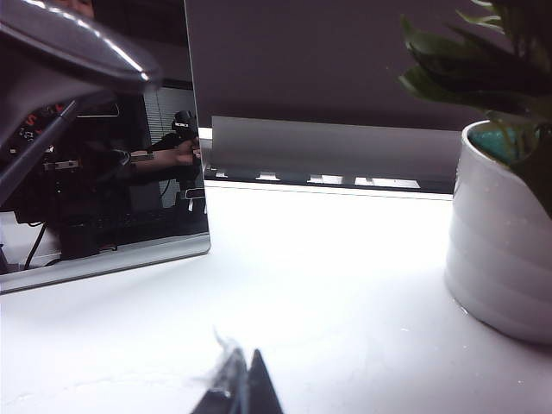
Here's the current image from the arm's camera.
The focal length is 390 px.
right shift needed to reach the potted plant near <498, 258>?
yes

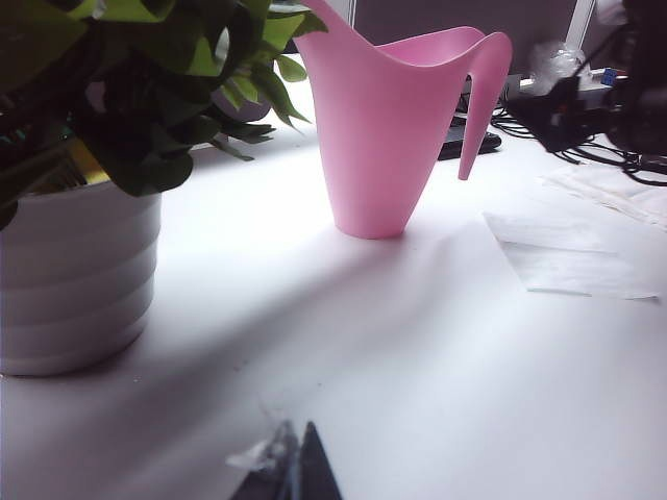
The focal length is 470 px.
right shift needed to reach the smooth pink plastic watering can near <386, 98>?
yes

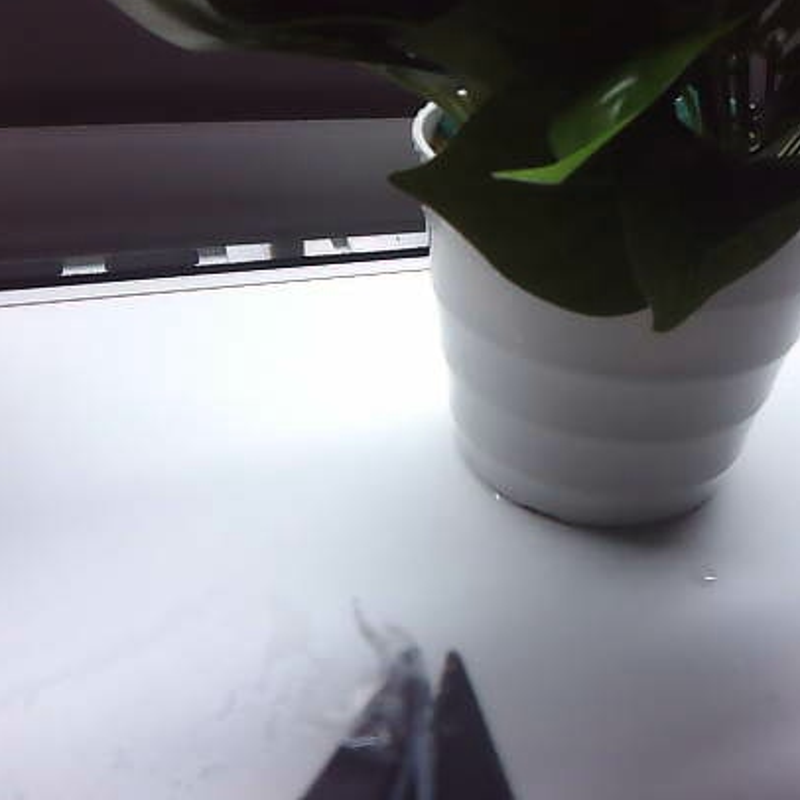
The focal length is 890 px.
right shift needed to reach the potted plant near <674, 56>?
yes

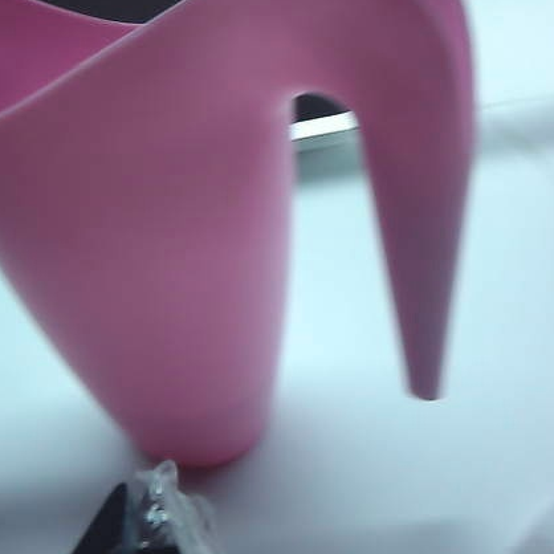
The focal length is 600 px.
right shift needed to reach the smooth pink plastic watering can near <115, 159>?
no

